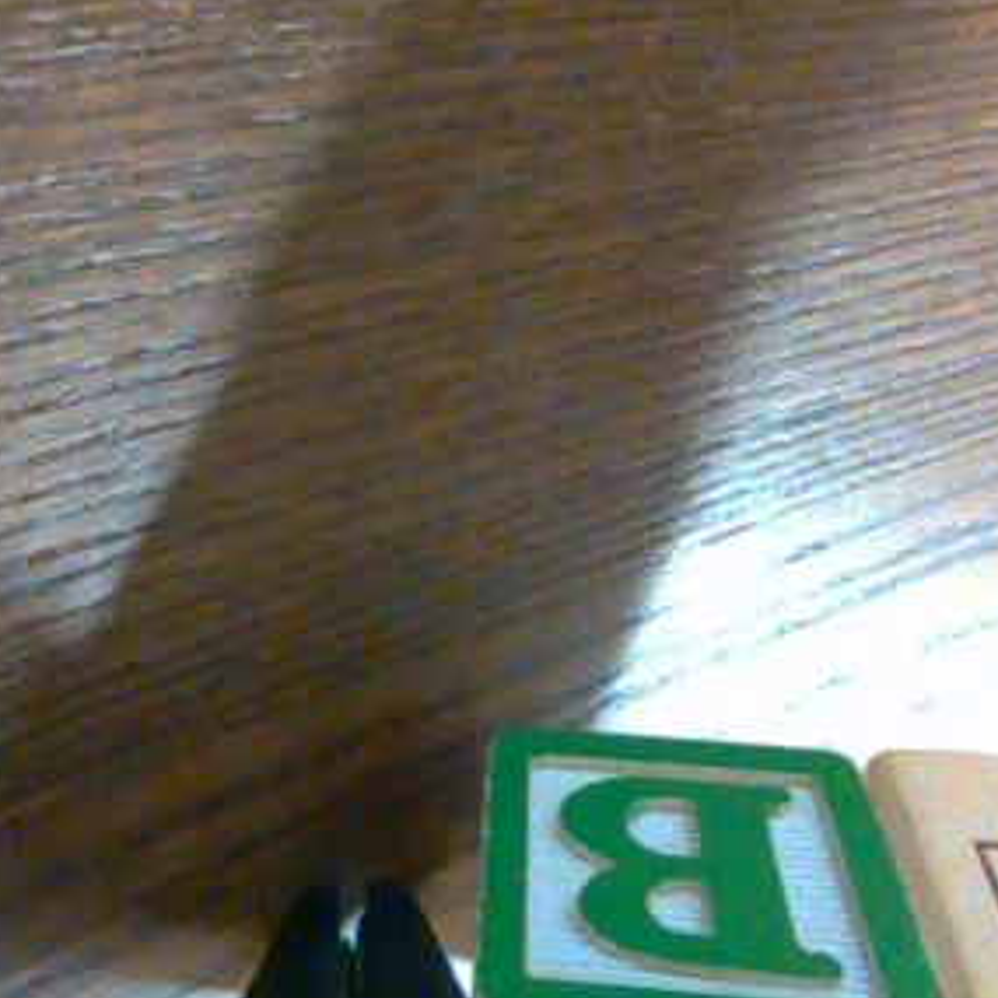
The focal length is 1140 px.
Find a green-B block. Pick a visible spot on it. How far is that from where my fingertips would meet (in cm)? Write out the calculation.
Where the fingertips would meet: pixel (356, 941), depth ≈ 9.5 cm
Green-B block: pixel (695, 905), depth ≈ 7.8 cm
Forward = object depth - fingertip depth = 7.8 - 9.5 = -1.7 cm
Right of the fingertips ≈ 2.3 cm
Down from the fingertips ≈ -0.9 cm
Total distance = sqrt(forward^2 + right^2 + down^2) = sqrt((-1.7)^2 + 2.3^2 + (-0.9)^2) = 3.0 cm
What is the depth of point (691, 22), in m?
0.083
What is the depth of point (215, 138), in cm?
6.7
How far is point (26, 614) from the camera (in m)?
0.072
